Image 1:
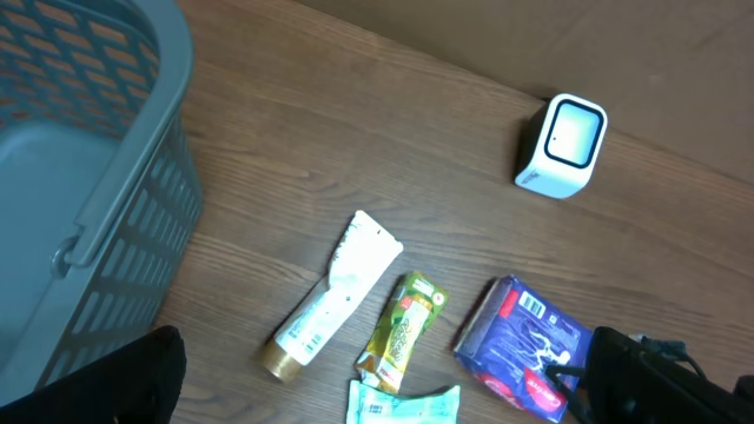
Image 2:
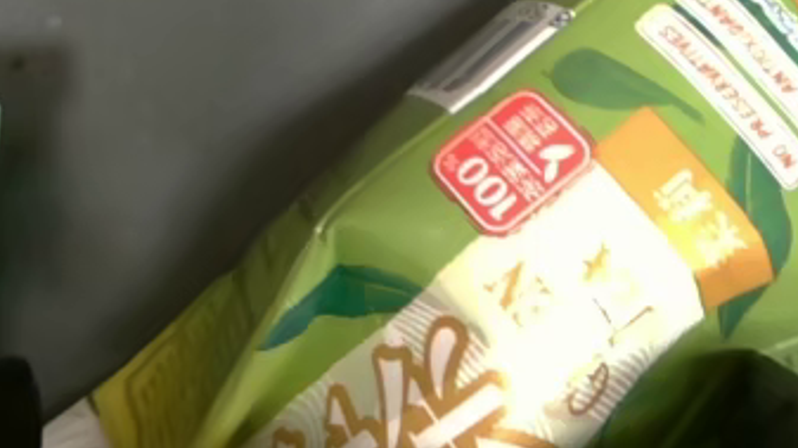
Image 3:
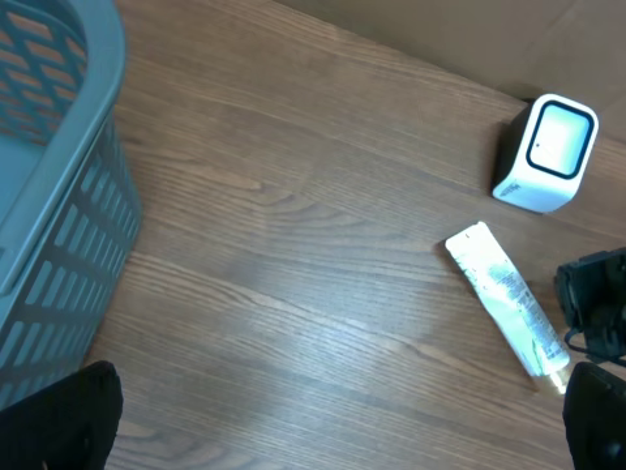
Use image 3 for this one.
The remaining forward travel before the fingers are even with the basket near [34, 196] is 11.3 cm.
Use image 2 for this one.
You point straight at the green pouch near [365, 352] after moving 0.1 cm right and 1.5 cm up.
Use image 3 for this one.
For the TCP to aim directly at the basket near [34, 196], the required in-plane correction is 14.0 cm left and 0.3 cm up.
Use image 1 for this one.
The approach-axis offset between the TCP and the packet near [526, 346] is 26.1 cm.
